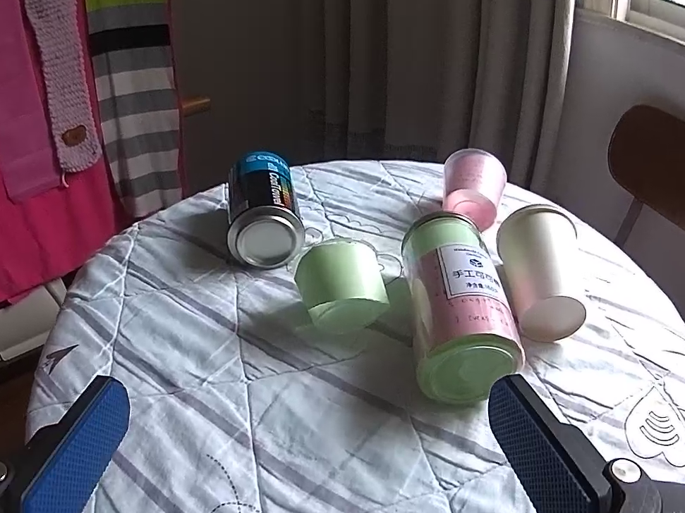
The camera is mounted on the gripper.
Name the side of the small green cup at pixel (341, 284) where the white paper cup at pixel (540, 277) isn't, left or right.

left

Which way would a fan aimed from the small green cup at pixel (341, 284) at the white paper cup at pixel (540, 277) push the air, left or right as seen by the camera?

right

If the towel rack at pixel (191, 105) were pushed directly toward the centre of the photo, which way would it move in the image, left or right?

right

